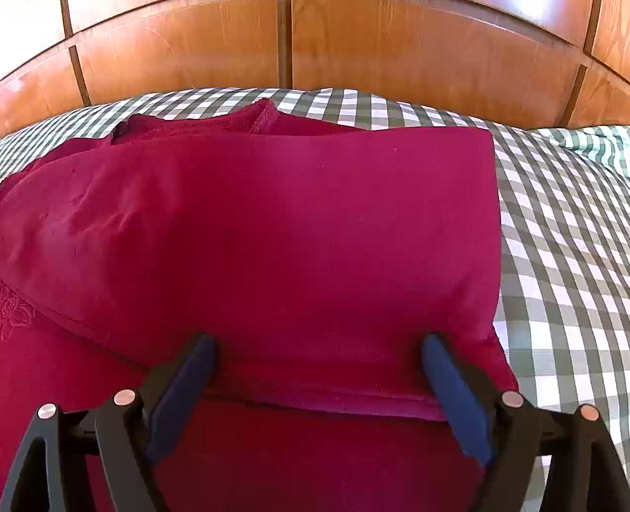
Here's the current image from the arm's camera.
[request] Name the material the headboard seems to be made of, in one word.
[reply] Wood
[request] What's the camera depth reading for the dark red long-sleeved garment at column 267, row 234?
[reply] Around 13 centimeters.
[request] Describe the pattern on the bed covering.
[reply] It has a gingham check of greyish green and white squares.
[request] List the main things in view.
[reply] A dark red garment, a checked bed covering, a curved headboard and two gripper fingers are in view.
